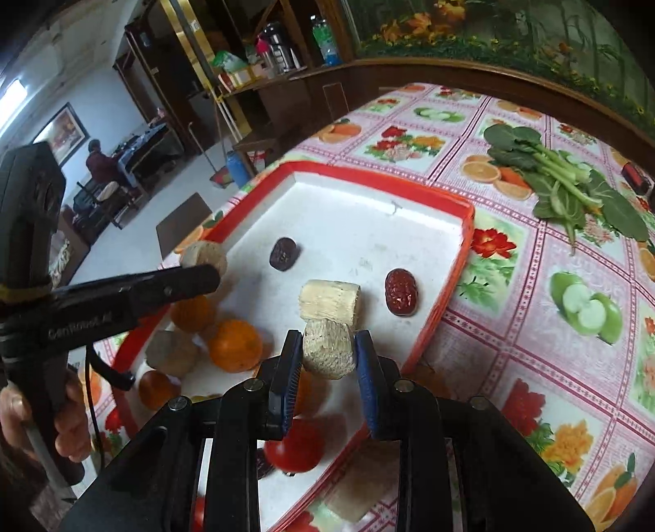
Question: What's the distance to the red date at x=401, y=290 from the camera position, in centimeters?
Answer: About 14.9 cm.

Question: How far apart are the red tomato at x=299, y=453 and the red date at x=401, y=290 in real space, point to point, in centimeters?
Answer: About 11.0 cm.

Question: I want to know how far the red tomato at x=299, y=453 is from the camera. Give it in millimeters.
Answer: About 103 mm.

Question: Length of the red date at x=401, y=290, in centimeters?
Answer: About 3.0 cm.

